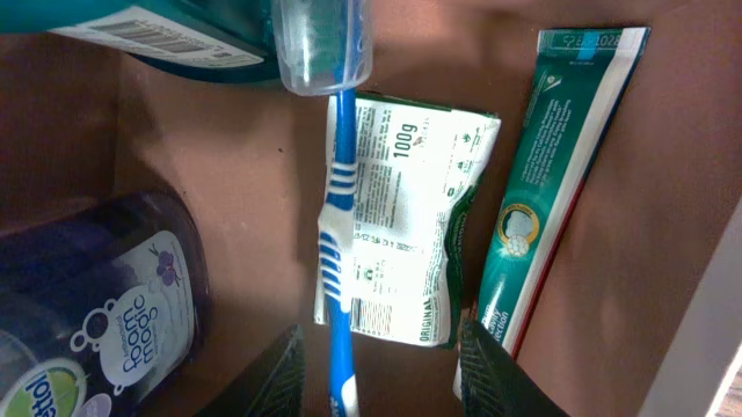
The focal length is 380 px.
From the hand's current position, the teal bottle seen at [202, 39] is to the left.
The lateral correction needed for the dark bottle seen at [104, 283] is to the left.
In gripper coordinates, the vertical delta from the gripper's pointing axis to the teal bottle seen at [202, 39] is seven centimetres up.
